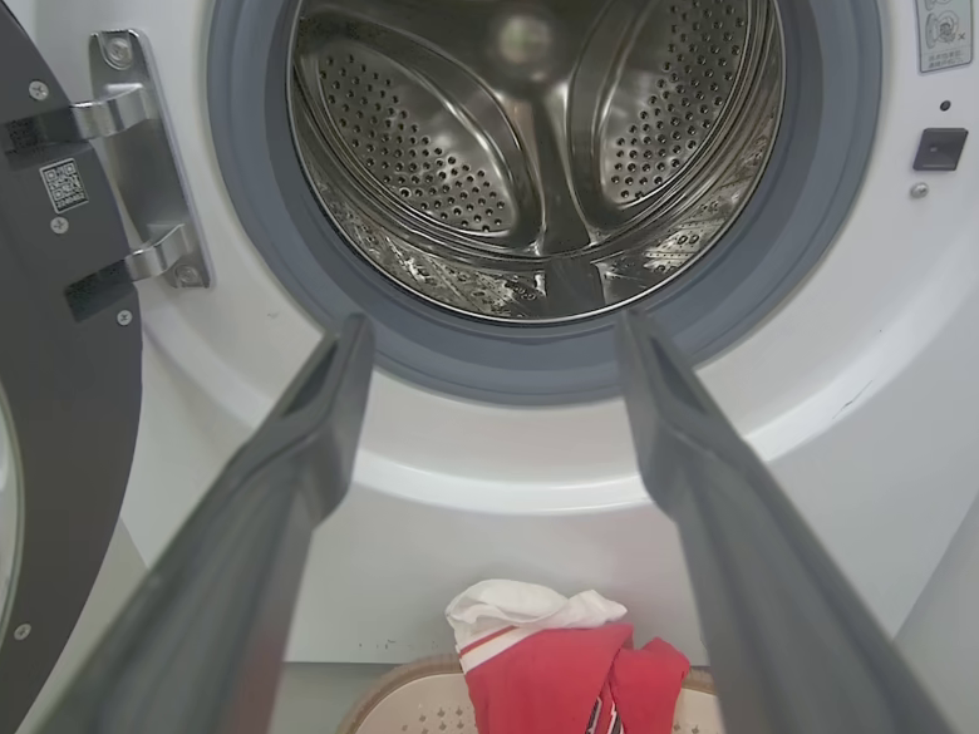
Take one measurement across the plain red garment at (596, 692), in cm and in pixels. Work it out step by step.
Actual span ≈ 13.8 cm
Endpoints: (470, 692), (678, 692)
Span in the image = 678 - 470 = 208 px
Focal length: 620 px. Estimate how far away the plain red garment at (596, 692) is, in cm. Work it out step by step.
Distance = focal length * actual span / span in the image = 620 * 13.8 / 208 = 41.1 cm
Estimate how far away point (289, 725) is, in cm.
52.7
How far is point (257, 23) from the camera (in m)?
0.294
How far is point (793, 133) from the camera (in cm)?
34.6
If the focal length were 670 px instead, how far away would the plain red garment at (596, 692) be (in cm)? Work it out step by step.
Distance = focal length * actual span / span in the image = 670 * 13.8 / 208 = 44.5 cm
